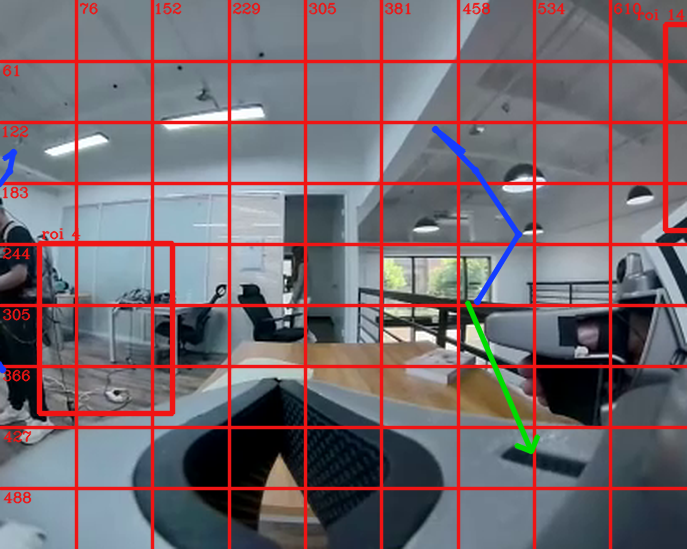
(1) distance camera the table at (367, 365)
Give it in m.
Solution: 0.99 m.
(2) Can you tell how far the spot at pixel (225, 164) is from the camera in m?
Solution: 3.35 m.
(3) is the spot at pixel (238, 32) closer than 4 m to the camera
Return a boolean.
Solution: True
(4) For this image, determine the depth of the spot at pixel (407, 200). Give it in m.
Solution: 6.11 m.
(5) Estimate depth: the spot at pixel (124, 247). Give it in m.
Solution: 3.06 m.
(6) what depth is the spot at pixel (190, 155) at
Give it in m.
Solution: 3.25 m.
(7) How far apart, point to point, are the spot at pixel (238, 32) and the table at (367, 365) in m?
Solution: 3.30 m.
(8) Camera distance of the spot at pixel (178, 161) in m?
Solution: 3.22 m.
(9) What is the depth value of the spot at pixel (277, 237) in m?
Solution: 3.48 m.
